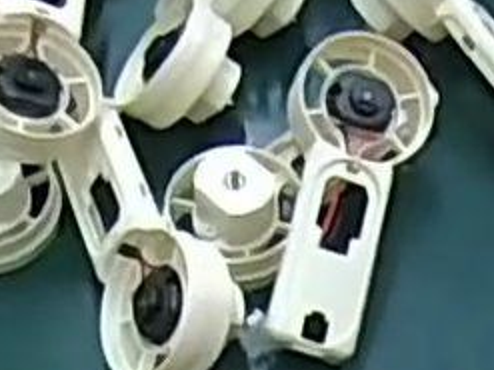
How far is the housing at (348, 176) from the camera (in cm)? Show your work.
Opposite edges: (386, 37), (278, 349)
Physical span ≈ 9.1 cm
Span in pixels = √((386 − 278)² + (349 − 37)²) = 330 px
Focal length ≈ 1270 px
Distance = focal length × physical span ÷ span in pixels = 1270 × 9.1 ÷ 330 = 35.0 cm
